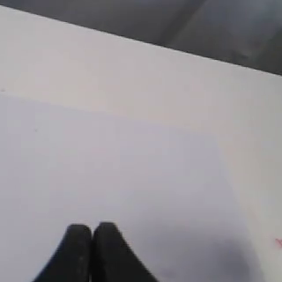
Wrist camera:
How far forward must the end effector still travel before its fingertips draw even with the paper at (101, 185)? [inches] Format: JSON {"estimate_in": 13.0}
